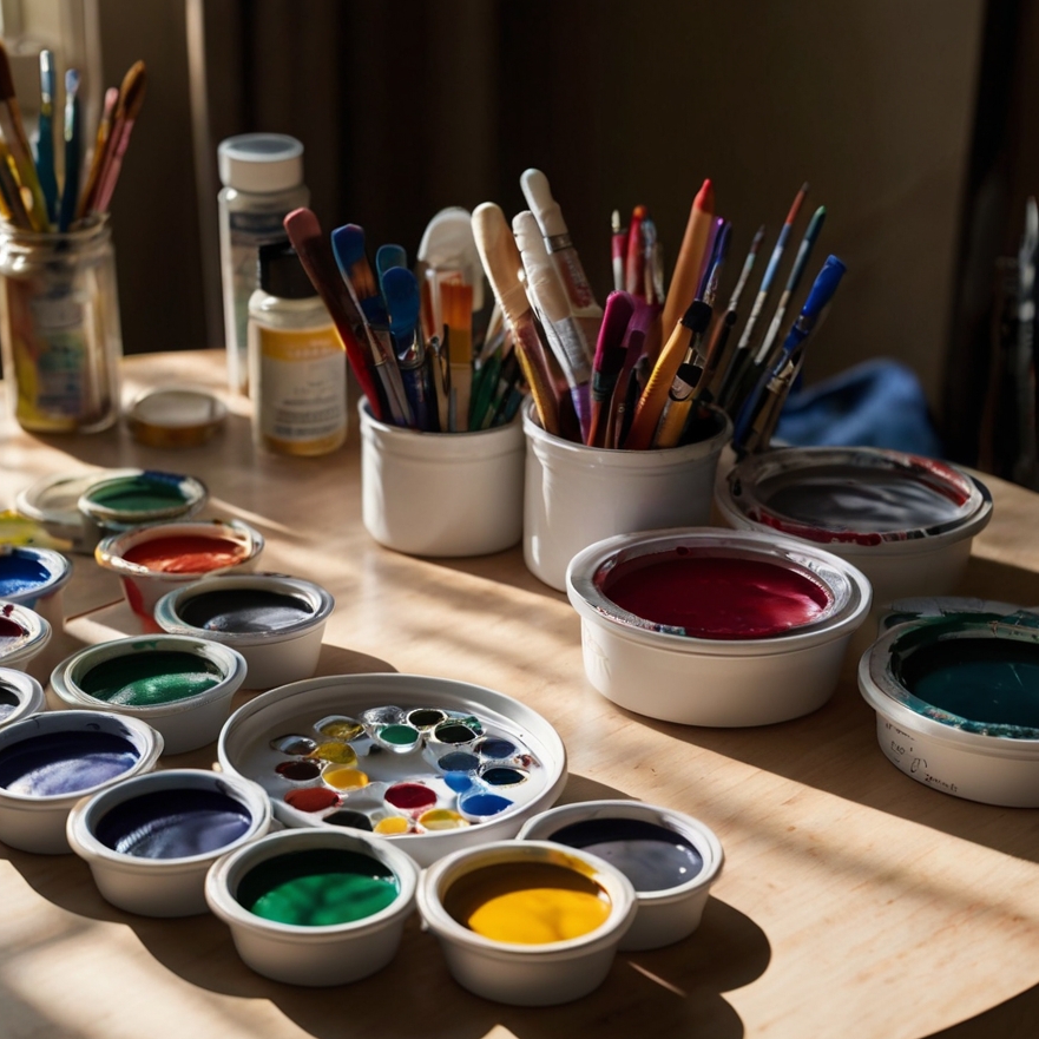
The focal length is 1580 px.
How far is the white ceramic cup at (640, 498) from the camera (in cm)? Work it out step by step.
Opposite edges: (523, 431), (732, 431)
True size parallel to the image plane ≈ 14.4 cm
Apparent size = 732 − 523 = 209 px
Distance from the camera = focal length × true size / apparent size = 1580 × 14.4 / 209 = 108.9 cm
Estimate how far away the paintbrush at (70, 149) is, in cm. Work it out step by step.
Opposite edges: (75, 68), (68, 228)
True size parallel to the image plane ≈ 13.5 cm
Apparent size = √((75 − 68)² + (228 − 68)²) = 160 px
Distance from the camera = focal length × true size / apparent size = 1580 × 13.5 / 160 = 133.3 cm
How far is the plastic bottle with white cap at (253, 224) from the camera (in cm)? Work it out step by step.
Opposite edges: (246, 134), (246, 393)
True size parallel to the image plane ≈ 22.6 cm
Apparent size = 393 − 134 = 259 px
Distance from the camera = focal length × true size / apparent size = 1580 × 22.6 / 259 = 137.9 cm
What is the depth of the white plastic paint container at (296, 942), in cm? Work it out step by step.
Opposite edges: (209, 905), (415, 907)
True size parallel to the image plane ≈ 9.6 cm
Apparent size = √((415 − 209)² + (907 − 905)²) = 206 px
Distance from the camera = focal length × true size / apparent size = 1580 × 9.6 / 206 = 73.6 cm
